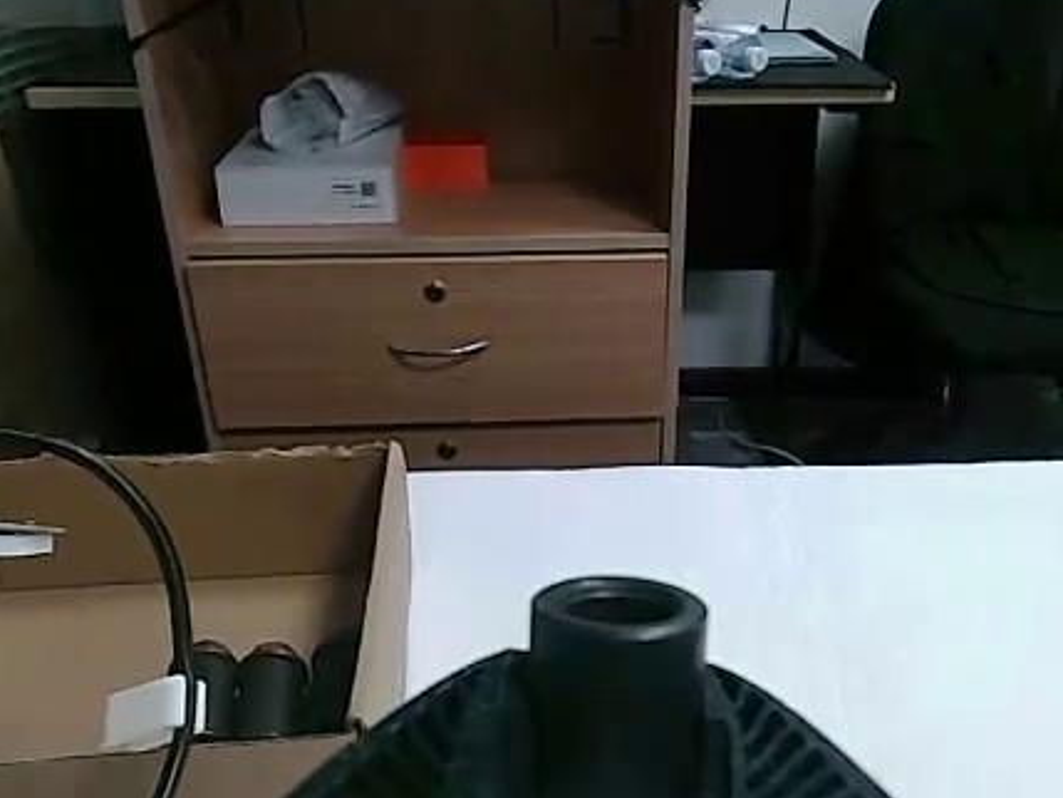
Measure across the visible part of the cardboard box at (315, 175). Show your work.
Actual span ≈ 15.2 cm
Edge pixels: (216, 175), (397, 175)
Apparent span = 397 − 216 = 181 px
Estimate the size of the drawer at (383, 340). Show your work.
Actual span ≈ 39.8 cm
Edge pixels: (201, 346), (662, 332)
Apparent span = √((662 − 201)² + (346 − 332)²) = 461 px
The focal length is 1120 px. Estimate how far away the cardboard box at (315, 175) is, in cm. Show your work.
Distance = focal length × actual span ÷ apparent span = 1120 × 15.2 ÷ 181 = 94.1 cm
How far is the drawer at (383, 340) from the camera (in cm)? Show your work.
Distance = focal length × actual span ÷ apparent span = 1120 × 39.8 ÷ 461 = 96.7 cm
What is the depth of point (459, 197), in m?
1.07
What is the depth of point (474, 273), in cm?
96.7
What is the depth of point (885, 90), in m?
1.19
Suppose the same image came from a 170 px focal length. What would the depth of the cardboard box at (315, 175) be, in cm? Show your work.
Distance = focal length × actual span ÷ apparent span = 170 × 15.2 ÷ 181 = 14.3 cm
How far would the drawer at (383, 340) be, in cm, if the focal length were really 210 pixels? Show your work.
Distance = focal length × actual span ÷ apparent span = 210 × 39.8 ÷ 461 = 18.1 cm
